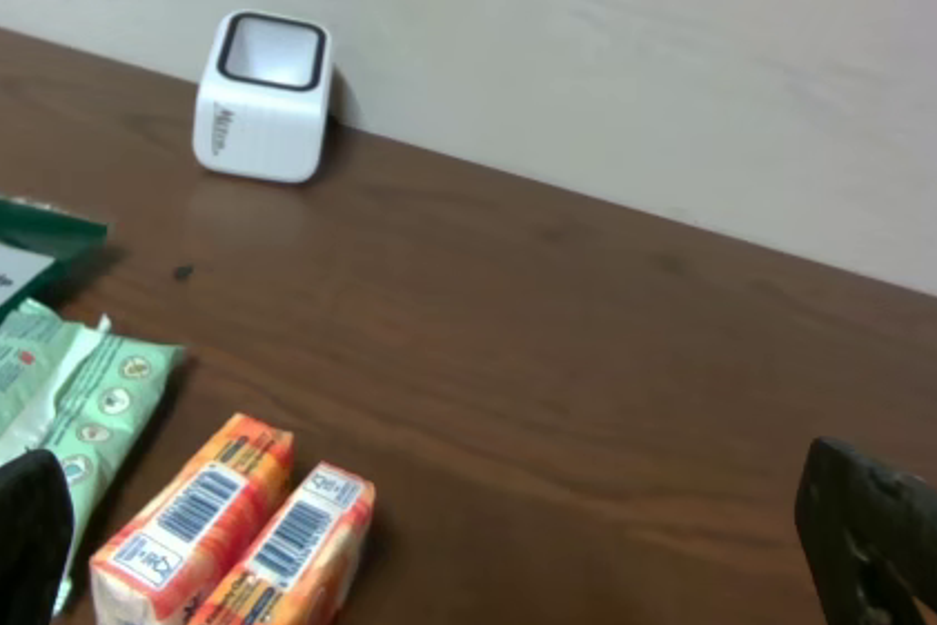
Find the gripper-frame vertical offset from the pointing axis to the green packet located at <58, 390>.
You'd move 99 millimetres down.
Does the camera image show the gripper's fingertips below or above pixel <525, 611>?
The gripper's fingertips appear above pixel <525, 611> in the camera image.
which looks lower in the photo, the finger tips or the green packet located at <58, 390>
In the photo, the finger tips appear lower than the green packet located at <58, 390>.
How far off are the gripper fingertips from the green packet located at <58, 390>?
Around 238 millimetres, I'd say.
